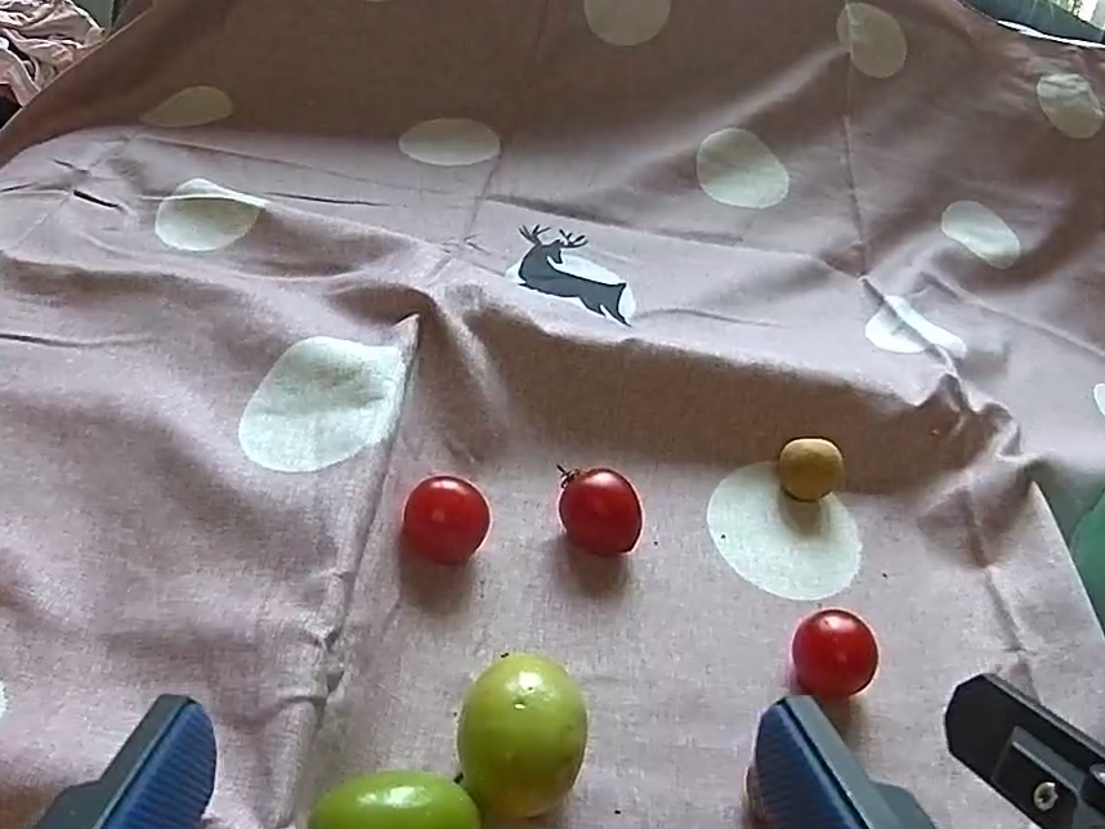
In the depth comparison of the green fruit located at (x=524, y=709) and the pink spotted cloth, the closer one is the green fruit.
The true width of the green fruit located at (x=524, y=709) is 3.3 cm.
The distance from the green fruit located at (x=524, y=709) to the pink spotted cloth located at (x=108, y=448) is 18.3 cm.
